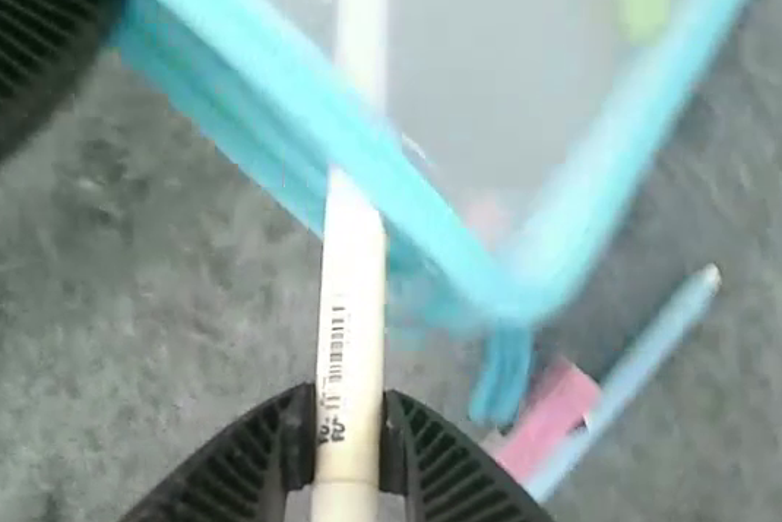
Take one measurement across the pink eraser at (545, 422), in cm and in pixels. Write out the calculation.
Actual size ≈ 1.7 cm
Endpoints: (526, 407), (563, 437)
Size in the image = √((563 − 526)² + (437 − 407)²) = 48 px
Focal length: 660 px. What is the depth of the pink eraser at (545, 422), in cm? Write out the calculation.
Distance from the camera = focal length × actual size / size in the image = 660 × 1.7 / 48 = 23.4 cm
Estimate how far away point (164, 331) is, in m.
0.234
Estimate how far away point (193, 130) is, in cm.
22.3
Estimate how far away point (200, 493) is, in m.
0.097
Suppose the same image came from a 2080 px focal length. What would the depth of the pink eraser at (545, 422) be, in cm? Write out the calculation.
Distance from the camera = focal length × actual size / size in the image = 2080 × 1.7 / 48 = 73.7 cm
